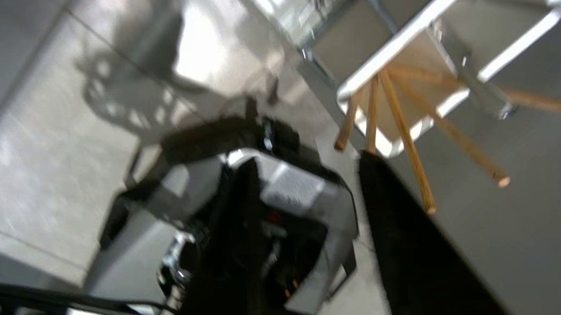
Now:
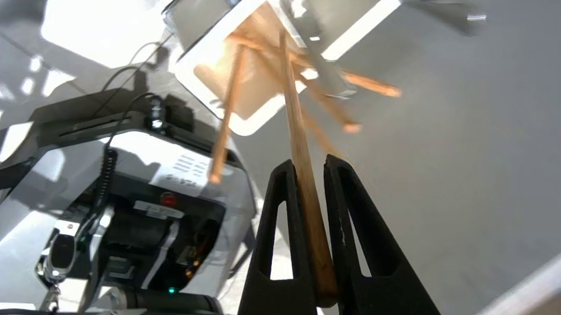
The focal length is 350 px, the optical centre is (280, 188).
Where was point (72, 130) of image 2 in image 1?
[195, 149]
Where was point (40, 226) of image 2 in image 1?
[163, 236]
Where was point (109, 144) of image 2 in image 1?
[226, 162]
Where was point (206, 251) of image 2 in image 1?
[305, 272]
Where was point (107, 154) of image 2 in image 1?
[223, 172]
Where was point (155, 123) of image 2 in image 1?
[266, 141]
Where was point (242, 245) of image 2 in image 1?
[341, 268]
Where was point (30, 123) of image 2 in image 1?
[160, 149]
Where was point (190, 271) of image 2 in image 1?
[289, 291]
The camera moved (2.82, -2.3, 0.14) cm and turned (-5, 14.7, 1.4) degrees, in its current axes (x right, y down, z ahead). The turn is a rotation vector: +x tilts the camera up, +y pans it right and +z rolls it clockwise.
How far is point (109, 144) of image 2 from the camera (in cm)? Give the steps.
Same point in image 1: (226, 162)
Lens distortion: small
Without the rotation = (226, 162) rotated by (5, -14.7, -1.4) degrees = (126, 130)
Shift in x = 126 - 109 = 17 px
Pixels from centre = 126 - 280 = -154 px
Depth = (focal length * move right - pixels from centre * move ahead) / shift = (350 * 2.82 - (-154) * 0.14) / 17 = (987 - (-21.56)) / 17 = 1008.56 / 17 = 59.3 cm
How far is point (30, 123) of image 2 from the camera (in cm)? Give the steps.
Same point in image 1: (160, 149)
Lens distortion: small
Without the rotation = (160, 149) rotated by (5, -14.7, -1.4) degrees = (43, 115)
Shift in x = 43 - 30 = 13 px
Pixels from centre = 43 - 280 = -237 px
Depth = (focal length * move right - pixels from centre * move ahead) / shift = (350 * 2.82 - (-237) * 0.14) / 13 = (987 - (-33.18)) / 13 = 1020.18 / 13 = 78.5 cm
